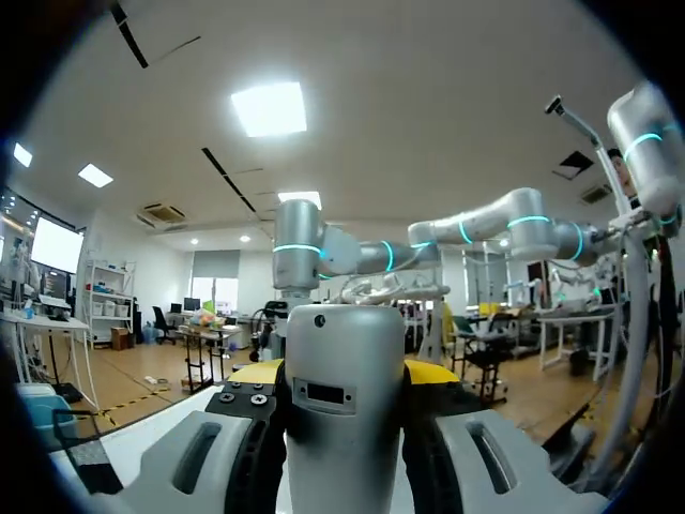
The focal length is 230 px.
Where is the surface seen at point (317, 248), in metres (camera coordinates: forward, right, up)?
(0.454, -0.061, 0.033)

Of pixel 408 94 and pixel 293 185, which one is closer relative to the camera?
pixel 408 94

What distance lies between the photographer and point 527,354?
2876mm

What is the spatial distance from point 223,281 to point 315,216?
17.540 feet

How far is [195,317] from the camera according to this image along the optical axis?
185.5cm

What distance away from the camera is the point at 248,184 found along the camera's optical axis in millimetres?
2750

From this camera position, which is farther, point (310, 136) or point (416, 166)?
point (416, 166)

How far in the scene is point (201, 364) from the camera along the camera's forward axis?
167.5 centimetres

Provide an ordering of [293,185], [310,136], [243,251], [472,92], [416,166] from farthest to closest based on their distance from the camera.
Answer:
[243,251], [293,185], [416,166], [310,136], [472,92]

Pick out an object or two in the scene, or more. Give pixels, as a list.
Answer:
- probe [345, 428]

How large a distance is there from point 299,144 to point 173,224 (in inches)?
136.95

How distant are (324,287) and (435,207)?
2.99 metres

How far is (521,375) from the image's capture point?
208.0 cm

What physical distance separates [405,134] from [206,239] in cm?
449.0

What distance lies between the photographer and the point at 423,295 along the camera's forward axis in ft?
6.31

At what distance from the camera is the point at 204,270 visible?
15.936 ft

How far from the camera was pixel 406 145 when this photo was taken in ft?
6.96

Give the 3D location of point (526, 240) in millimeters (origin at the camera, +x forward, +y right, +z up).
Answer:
(418, 428, 60)
